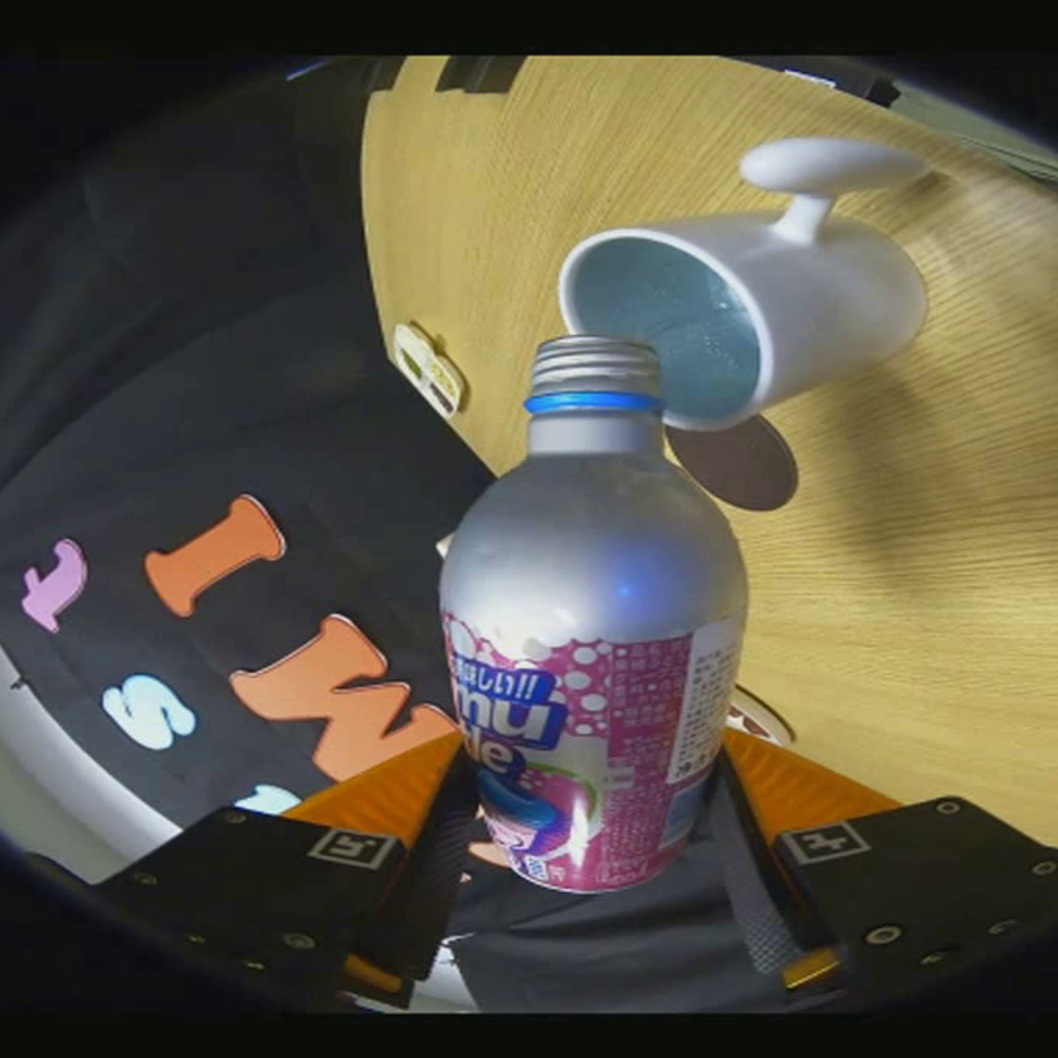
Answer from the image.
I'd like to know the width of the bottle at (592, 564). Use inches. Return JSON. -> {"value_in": 2.4}
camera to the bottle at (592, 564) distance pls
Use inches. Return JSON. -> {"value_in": 3.5}
